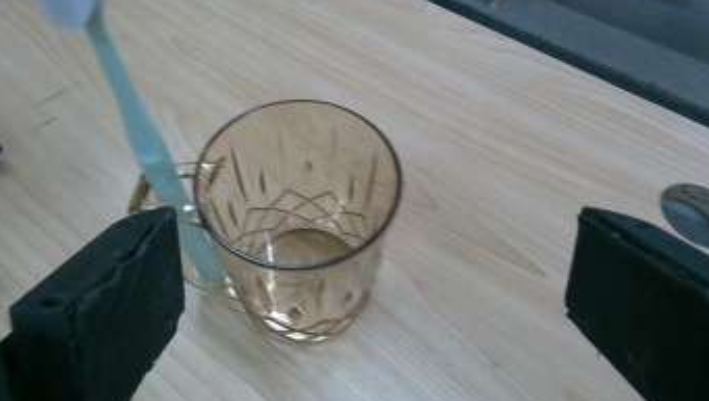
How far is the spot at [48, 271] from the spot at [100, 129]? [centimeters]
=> Looks like 10.6 cm.
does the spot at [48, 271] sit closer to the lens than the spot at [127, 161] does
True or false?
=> True.
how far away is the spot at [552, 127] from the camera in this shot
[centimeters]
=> Looks like 33.2 cm.
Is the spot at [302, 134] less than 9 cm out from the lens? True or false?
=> False.
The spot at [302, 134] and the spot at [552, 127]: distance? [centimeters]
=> About 21.2 cm, straight-line.
